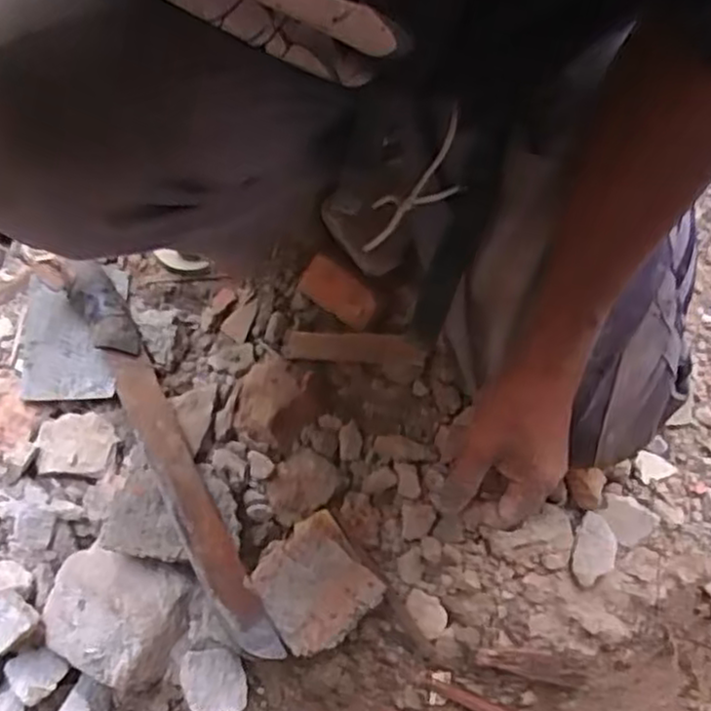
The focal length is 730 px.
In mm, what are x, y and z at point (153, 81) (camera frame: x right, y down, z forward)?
(-90, -121, 326)

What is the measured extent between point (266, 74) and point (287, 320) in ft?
1.033

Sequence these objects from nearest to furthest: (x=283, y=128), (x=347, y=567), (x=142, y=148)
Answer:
(x=142, y=148) → (x=283, y=128) → (x=347, y=567)

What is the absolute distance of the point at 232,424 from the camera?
2.102ft

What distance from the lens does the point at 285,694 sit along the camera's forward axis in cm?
60.5

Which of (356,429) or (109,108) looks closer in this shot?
(109,108)

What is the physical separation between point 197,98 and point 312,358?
1.128 feet

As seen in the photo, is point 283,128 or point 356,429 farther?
point 356,429

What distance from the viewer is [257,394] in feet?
2.099

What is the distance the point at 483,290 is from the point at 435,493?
0.652 feet

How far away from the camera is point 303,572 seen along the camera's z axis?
0.577 metres

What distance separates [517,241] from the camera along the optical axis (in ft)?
1.609

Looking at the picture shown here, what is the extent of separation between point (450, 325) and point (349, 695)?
326mm

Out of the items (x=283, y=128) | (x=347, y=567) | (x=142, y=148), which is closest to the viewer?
(x=142, y=148)

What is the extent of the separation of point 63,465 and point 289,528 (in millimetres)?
197

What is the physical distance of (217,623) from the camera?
1.833ft

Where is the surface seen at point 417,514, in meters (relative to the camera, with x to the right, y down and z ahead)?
(0.054, 0.138, 0.629)

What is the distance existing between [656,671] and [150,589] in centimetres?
44.3

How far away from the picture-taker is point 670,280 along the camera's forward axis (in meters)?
0.520

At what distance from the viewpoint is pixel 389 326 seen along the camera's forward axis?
2.191 feet

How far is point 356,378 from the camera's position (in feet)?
2.180

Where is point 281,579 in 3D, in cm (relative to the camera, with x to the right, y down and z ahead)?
(-5.9, 17.9, 57.5)
